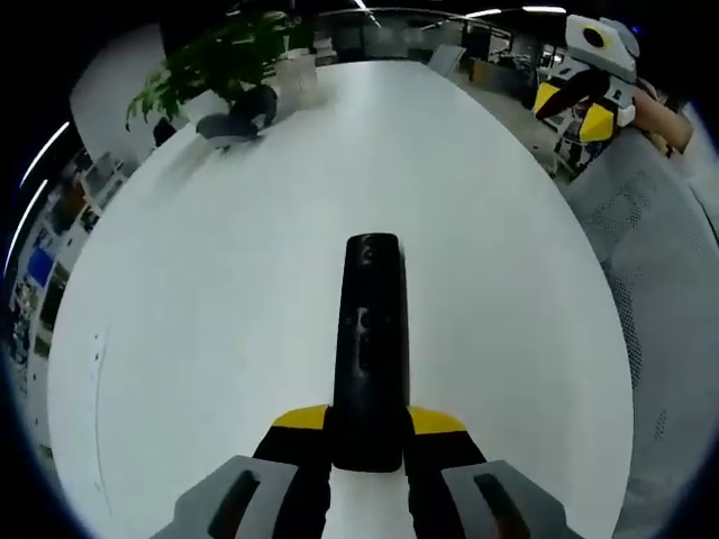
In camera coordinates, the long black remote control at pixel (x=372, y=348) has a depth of 5in.
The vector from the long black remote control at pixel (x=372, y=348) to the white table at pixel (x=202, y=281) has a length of 7in.
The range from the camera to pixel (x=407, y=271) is 7in.
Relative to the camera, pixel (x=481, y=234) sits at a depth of 7in.
